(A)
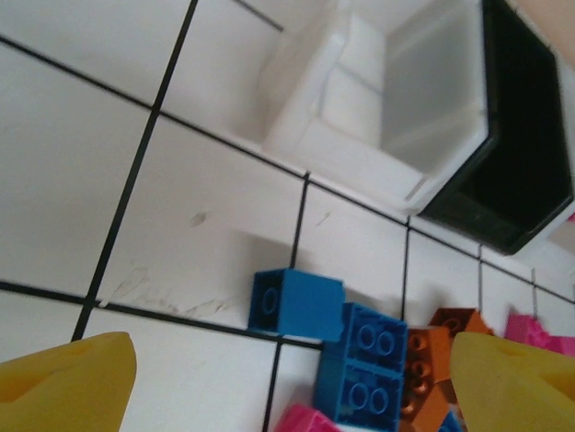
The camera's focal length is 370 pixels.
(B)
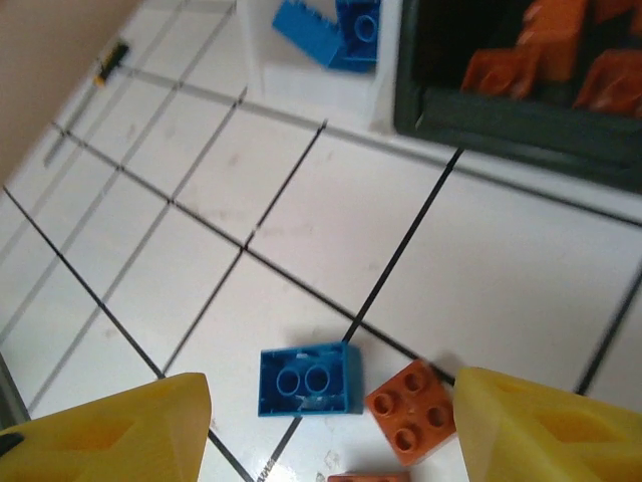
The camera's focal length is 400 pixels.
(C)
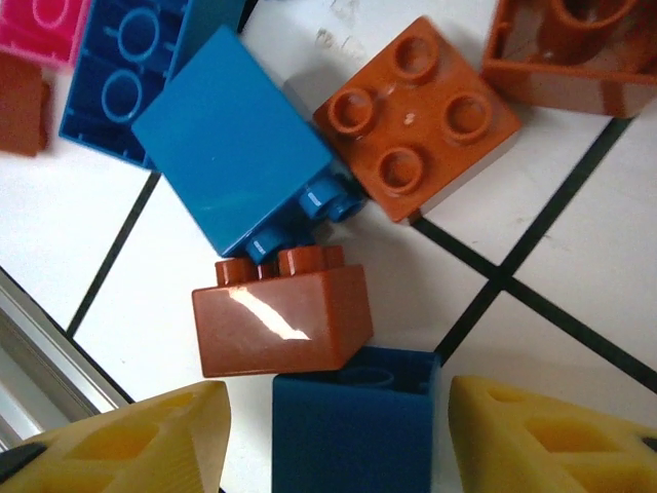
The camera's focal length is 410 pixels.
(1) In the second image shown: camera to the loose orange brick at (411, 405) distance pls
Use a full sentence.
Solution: Along the camera's viewing axis, the loose orange brick at (411, 405) is 6.5 inches out.
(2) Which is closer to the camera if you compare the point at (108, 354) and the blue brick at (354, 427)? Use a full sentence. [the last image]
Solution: In the comparison between the point at (108, 354) and the blue brick at (354, 427), the closer to the camera is the blue brick at (354, 427).
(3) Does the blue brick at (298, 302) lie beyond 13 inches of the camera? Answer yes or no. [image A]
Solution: No.
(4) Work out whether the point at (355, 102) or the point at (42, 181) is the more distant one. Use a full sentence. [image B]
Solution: Of the point at (355, 102) and the point at (42, 181), the more distant from the viewpoint is the point at (42, 181).
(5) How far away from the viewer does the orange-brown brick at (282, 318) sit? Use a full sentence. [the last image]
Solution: From where the picture was taken, the orange-brown brick at (282, 318) is about 3.2 inches away.
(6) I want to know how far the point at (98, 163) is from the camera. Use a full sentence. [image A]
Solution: The distance between the lens and the point at (98, 163) is 6.7 inches.
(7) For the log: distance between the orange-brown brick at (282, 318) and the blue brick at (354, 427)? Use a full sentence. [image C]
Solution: The estimated distance from the blue brick at (354, 427) to the orange-brown brick at (282, 318) is 1.0 inches.
